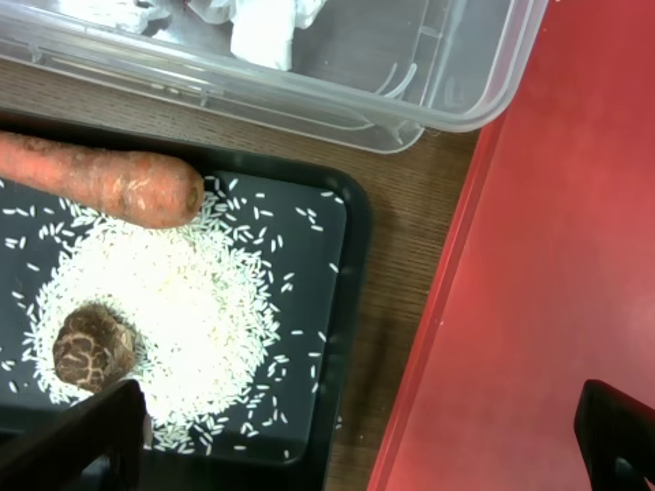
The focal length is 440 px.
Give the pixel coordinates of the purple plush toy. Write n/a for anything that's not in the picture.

n/a

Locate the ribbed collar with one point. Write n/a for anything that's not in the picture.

n/a

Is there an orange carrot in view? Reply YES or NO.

YES

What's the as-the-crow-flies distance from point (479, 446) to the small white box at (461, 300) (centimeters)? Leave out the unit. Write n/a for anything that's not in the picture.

n/a

